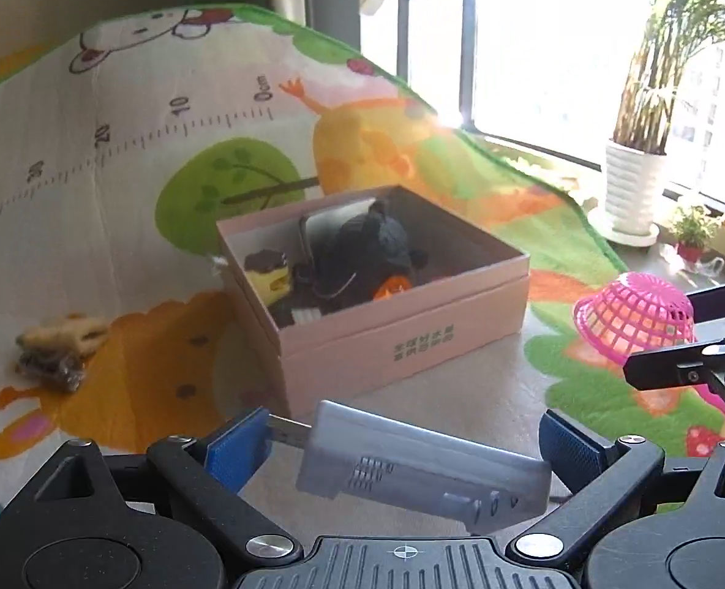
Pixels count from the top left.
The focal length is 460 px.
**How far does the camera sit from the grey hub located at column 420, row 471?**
~11.4 centimetres

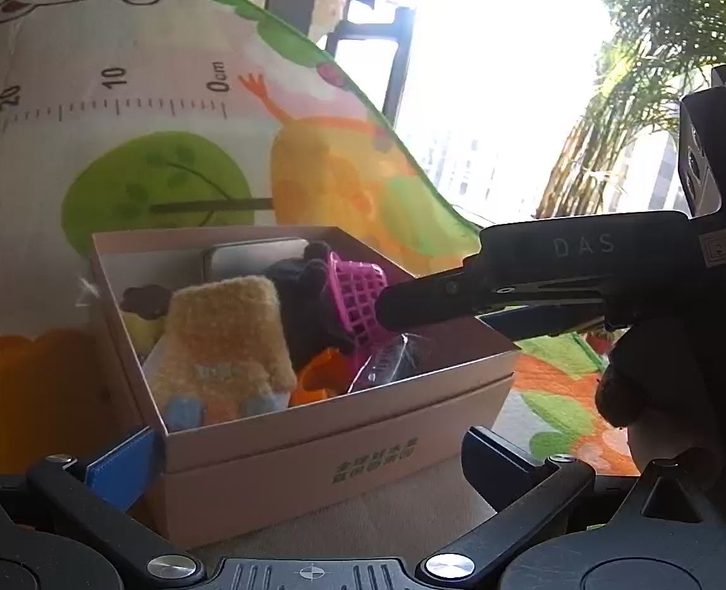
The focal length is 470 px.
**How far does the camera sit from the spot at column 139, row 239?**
~26.6 centimetres

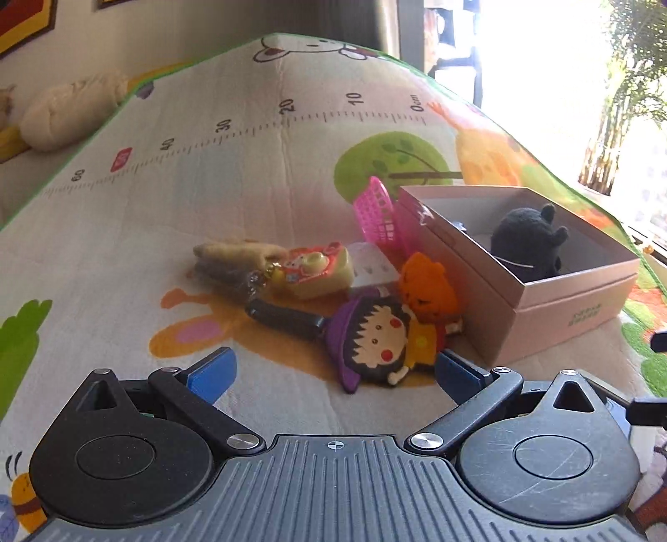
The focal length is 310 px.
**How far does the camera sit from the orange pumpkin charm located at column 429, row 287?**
~21.8 centimetres

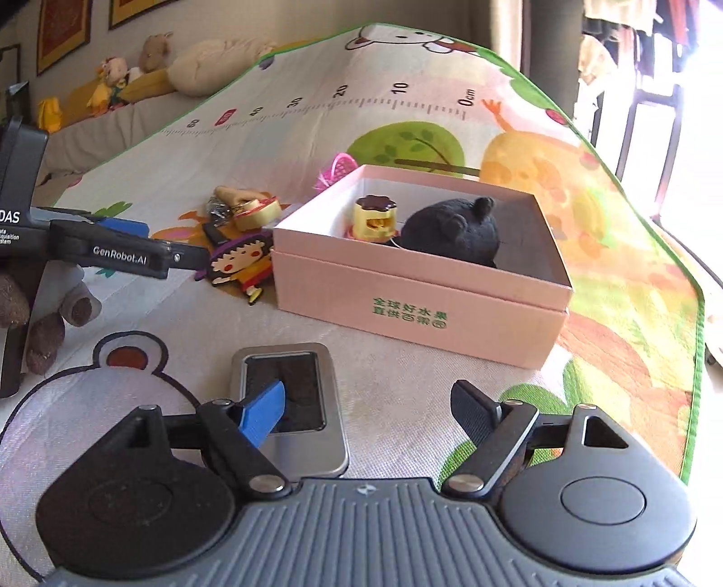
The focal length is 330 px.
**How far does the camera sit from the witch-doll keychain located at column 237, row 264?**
~28.7 centimetres

